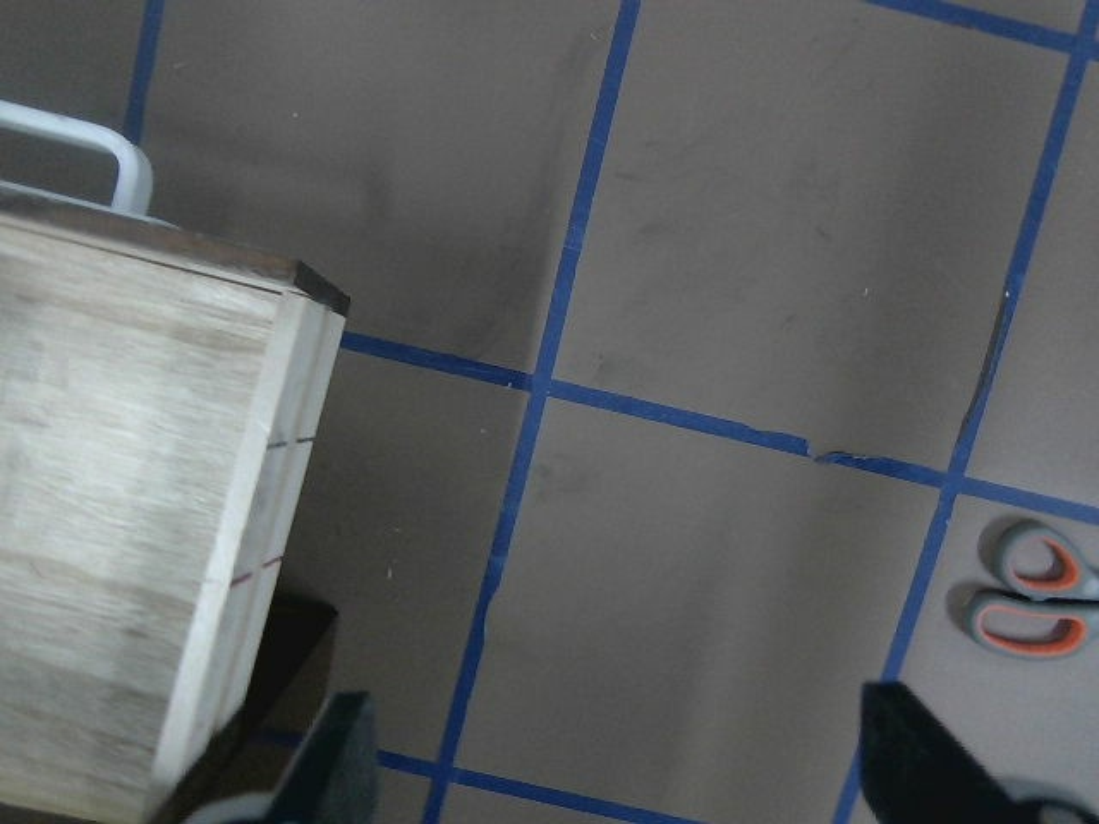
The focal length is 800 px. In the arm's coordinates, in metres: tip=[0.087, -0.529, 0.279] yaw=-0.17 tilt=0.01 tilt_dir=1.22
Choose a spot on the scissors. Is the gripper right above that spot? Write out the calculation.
Scissors: pixel (1051, 613)
Where the gripper would land: (577, 470)
Gap right in the image ≈ 0.267 m
Gap up in the image ≈ -0.087 m
Image right, in the arm's axes = (cos(yaw), sin(yaw)) = (cos(-0.17), sin(-0.17)) = (0.986, -0.169)
Image up, in the arm's axes = (-sin(yaw), cos(yaw)) = (0.169, 0.986)
Move = gap right × image right + gap up × image up = 0.267 × (0.986, -0.169) + (-0.087) × (0.169, 0.986) = (0.249, -0.131) m
Target = tip + move = (0.087, -0.529) + (0.249, -0.131) = (0.336, -0.660) m
Length of the move = √(0.249² + (-0.131)²) = 0.281 m
Lined up (within 0.02 m)? 0.281 ≥ 0.02, so no
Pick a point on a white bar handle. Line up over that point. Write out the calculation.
White bar handle: pixel (31, 121)
Where the gripper would land: (577, 470)
Gap right in the image ≈ -0.207 m
Gap up in the image ≈ 0.160 m
Image right, in the arm's axes = (cos(yaw), sin(yaw)) = (cos(-0.17), sin(-0.17)) = (0.986, -0.169)
Image up, in the arm's axes = (-sin(yaw), cos(yaw)) = (0.169, 0.986)
Move = gap right × image right + gap up × image up = -0.207 × (0.986, -0.169) + 0.160 × (0.169, 0.986) = (-0.177, 0.193) m
Target = tip + move = (0.087, -0.529) + (-0.177, 0.193) = (-0.090, -0.336) m
Length of the move = √((-0.177)² + 0.193²) = 0.262 m
Lined up before the move (within 0.02 m)? 0.262 ≥ 0.02, so no
